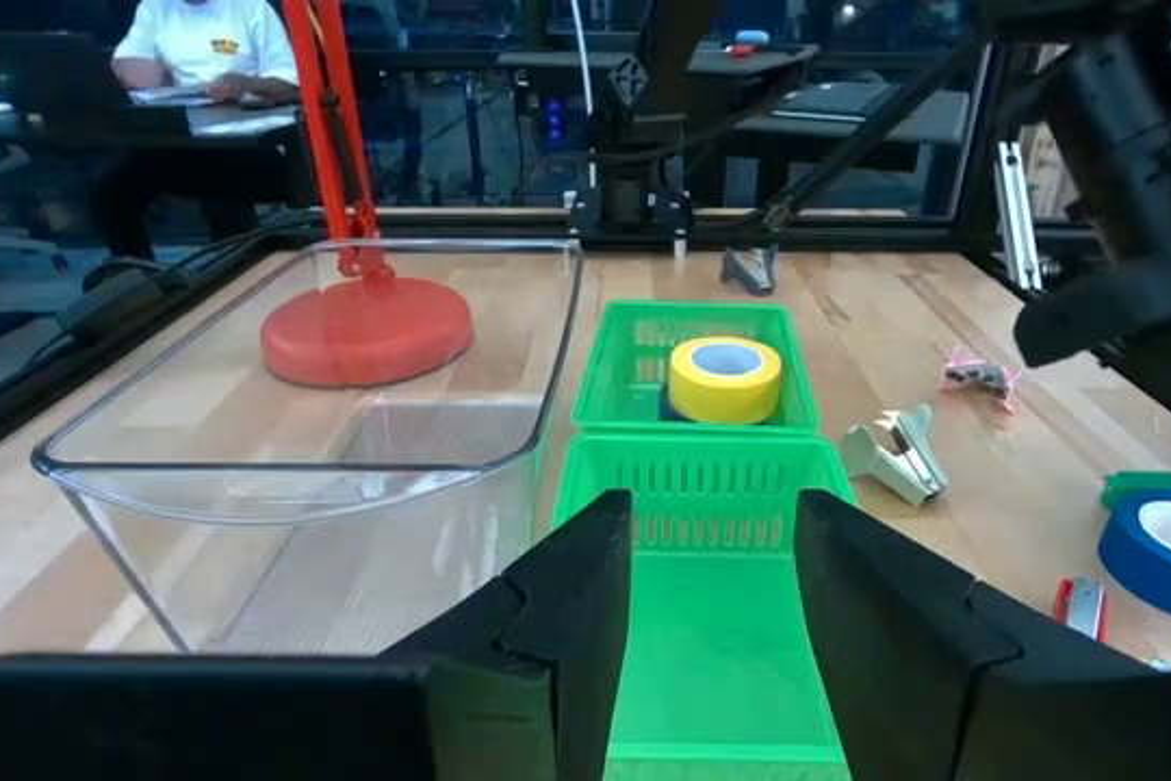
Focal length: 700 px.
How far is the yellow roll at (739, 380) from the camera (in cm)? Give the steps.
True size ≈ 6.0 cm
Opposite edges: (668, 380), (781, 380)
Size in the image = 781 - 668 = 113 px
Depth = focal length * true size / size in the image = 700 * 6.0 / 113 = 37.2 cm
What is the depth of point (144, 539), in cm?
33.5
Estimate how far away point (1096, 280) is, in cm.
29.5
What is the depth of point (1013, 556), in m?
0.337
